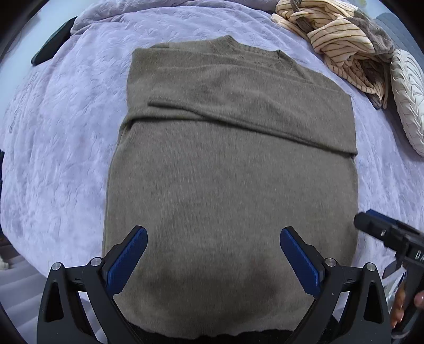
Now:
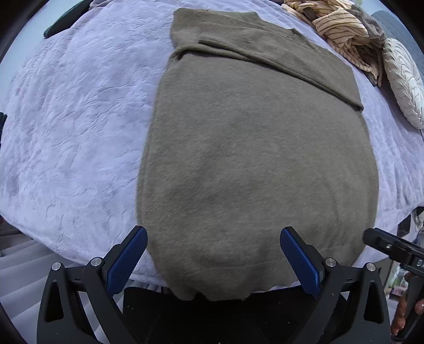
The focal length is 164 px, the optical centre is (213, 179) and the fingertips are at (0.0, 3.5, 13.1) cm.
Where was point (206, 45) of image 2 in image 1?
[156, 106]
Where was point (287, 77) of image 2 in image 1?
[252, 136]
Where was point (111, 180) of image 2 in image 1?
[86, 256]
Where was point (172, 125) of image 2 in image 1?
[120, 220]
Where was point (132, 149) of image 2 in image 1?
[97, 232]
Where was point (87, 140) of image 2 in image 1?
[66, 215]
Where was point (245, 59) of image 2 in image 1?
[200, 119]
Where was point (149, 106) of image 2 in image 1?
[104, 192]
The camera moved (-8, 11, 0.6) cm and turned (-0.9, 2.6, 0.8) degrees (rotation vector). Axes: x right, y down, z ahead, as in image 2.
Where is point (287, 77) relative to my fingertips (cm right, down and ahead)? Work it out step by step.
Same point in image 1: (252, 136)
Lens distortion: too large to triangulate
Depth by eye ~ 21.5 cm
Right of the camera ~ 12.4 cm
Down from the camera ~ -17.3 cm
From the fingertips = (right, down, depth) - fingertips = (12.4, -17.3, 21.5) - (0.0, 3.5, 13.1) = (12.4, -20.8, 8.4) cm
If I closed now, would that point be between the fingertips? no
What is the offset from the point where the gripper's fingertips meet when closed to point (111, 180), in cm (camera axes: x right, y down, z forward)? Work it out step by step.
Same point in image 1: (86, 256)
Lens distortion: too large to triangulate
Depth by eye ~ 15.7 cm
Right of the camera ~ -11.3 cm
Down from the camera ~ 0.0 cm
From the fingertips = (right, down, depth) - fingertips = (-11.3, 0.0, 15.7) - (0.0, 3.5, 13.1) = (-11.3, -3.5, 2.6) cm
If I closed now, would that point be between the fingertips? no
